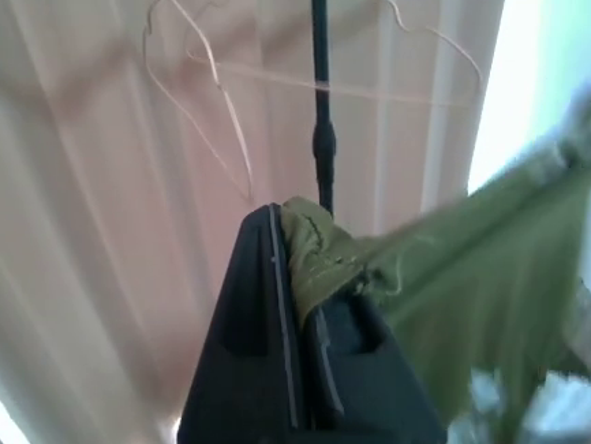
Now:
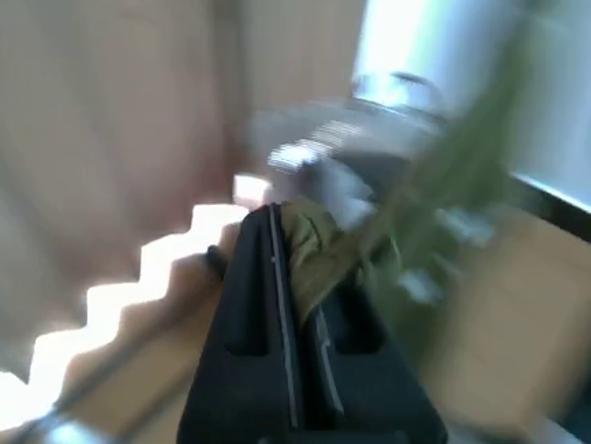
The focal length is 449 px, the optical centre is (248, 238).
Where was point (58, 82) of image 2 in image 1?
[168, 230]
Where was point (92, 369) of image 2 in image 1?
out of view
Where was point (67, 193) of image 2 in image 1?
[162, 327]
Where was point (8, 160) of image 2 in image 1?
[116, 295]
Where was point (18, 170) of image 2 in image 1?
[123, 304]
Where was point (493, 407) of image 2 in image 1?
out of view
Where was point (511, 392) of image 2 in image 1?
out of view
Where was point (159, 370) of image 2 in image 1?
out of view
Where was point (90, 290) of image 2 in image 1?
[169, 424]
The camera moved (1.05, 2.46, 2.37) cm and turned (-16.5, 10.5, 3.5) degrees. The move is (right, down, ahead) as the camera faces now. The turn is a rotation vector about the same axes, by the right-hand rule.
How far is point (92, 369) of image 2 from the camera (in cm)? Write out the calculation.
Match in image 1: out of view, so can't triangulate
Estimated depth ≈ 107.1 cm
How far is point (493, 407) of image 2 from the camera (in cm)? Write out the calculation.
Match in image 1: out of view, so can't triangulate
Estimated depth ≈ 100.1 cm
